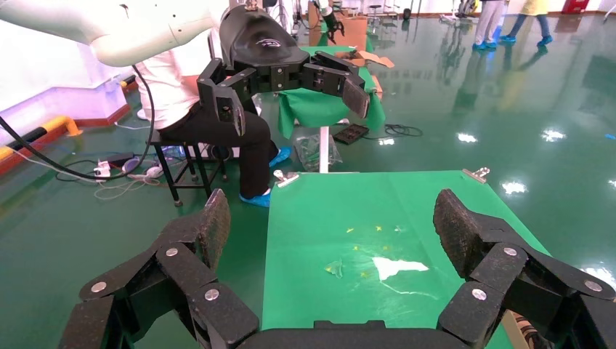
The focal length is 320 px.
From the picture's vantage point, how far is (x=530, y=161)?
249.1 centimetres

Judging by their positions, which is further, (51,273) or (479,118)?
(479,118)

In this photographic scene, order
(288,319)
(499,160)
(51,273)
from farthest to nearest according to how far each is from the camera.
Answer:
(499,160), (51,273), (288,319)

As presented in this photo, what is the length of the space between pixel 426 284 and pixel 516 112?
3355 mm

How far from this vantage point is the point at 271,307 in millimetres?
573

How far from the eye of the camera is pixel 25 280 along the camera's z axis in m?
1.65

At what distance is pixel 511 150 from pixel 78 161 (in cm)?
355.3

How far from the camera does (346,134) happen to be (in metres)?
2.93

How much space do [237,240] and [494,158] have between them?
82.69 inches

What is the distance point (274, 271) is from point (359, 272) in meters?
0.17

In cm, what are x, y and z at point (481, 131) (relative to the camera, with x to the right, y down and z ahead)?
(159.5, -43.6, 293.8)

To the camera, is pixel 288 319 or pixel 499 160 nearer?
pixel 288 319

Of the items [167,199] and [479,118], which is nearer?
[167,199]

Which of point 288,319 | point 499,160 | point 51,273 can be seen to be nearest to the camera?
point 288,319

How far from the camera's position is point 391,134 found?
116.38 inches

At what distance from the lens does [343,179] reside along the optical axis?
89.7cm

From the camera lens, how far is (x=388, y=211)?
78.6 cm

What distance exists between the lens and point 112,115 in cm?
306.9

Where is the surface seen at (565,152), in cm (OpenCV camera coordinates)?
(209.5, -21.1, 257.3)

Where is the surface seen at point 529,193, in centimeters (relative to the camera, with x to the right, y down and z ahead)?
(150.1, 10.8, 215.3)

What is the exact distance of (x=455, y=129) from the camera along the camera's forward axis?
2999 millimetres

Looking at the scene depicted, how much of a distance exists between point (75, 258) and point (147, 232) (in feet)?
1.26

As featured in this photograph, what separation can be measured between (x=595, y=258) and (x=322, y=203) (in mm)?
1766
